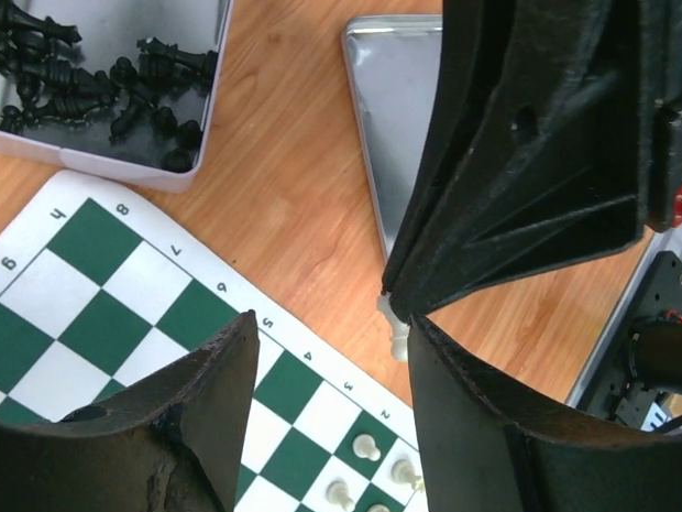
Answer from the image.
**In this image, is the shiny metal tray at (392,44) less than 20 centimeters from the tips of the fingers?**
no

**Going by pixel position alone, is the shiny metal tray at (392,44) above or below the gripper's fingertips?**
The shiny metal tray at (392,44) appears above the gripper's fingertips in the camera image.

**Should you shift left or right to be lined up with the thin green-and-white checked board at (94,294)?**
From what I can see, left.

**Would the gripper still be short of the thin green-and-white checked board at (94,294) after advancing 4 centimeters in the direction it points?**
yes

